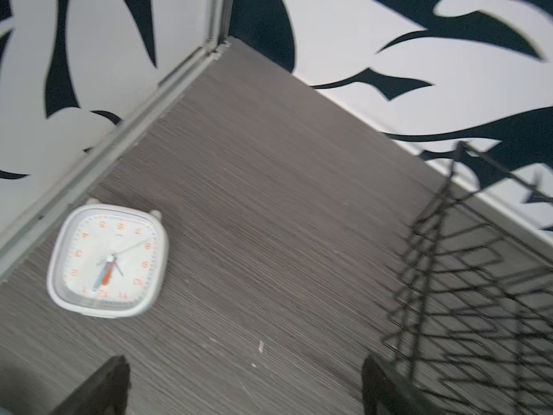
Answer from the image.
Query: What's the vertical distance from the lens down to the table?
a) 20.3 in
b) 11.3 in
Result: b
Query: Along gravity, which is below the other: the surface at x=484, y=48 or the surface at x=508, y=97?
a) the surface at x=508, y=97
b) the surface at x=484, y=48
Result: a
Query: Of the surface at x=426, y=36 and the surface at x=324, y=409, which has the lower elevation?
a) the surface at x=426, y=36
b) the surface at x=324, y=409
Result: b
